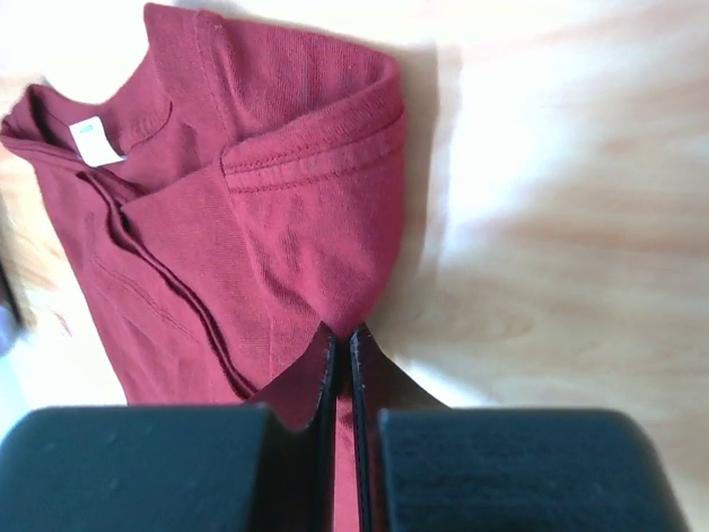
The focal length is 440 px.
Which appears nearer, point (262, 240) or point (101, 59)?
point (262, 240)

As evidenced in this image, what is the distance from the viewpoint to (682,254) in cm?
8.8

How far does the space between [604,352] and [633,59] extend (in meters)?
0.064

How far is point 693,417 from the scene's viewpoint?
9.7 cm

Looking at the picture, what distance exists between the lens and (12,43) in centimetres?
23.6

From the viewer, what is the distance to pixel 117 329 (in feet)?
0.852

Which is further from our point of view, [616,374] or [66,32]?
[66,32]

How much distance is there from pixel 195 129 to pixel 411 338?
105 mm

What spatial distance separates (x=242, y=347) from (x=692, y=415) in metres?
0.143

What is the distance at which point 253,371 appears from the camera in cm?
17.5

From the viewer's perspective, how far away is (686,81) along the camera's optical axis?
0.079m

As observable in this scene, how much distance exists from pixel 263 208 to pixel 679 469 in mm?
126

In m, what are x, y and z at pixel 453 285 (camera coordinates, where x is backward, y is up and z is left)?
(-0.122, -0.005, -0.027)

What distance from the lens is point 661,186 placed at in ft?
0.283

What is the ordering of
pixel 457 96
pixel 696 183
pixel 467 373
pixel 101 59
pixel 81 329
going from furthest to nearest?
pixel 81 329
pixel 101 59
pixel 467 373
pixel 457 96
pixel 696 183

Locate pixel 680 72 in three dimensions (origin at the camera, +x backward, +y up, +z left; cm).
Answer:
(-7.9, 3.5, -5.9)

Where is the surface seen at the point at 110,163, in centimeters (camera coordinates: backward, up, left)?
(-20.1, 4.8, 11.4)

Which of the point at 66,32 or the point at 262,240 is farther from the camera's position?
the point at 66,32

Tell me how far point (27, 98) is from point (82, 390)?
0.276 m

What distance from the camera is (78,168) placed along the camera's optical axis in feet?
0.705

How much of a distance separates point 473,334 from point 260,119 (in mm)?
89

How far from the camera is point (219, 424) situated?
3.3cm

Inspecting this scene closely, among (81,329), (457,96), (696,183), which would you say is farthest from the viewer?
(81,329)
